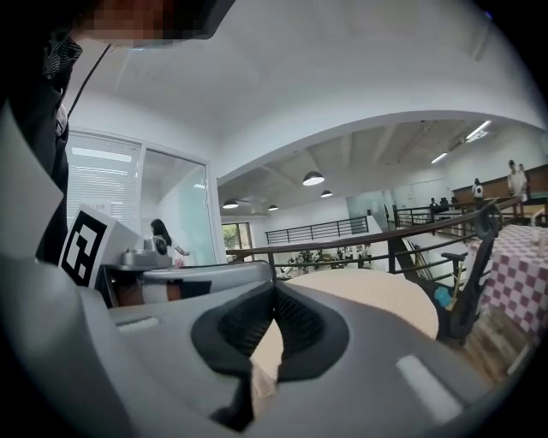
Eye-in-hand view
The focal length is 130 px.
| the point at (168,221) depth | 163 cm. |
| larger camera distance the point at (316,284) or the point at (206,185) | The point at (206,185). |
| viewer distance to the point at (376,194) | 764 cm. |
| the point at (224,155) observed depth | 241 cm. |
| direct distance the point at (316,284)–the point at (171,175) | 245 cm. |
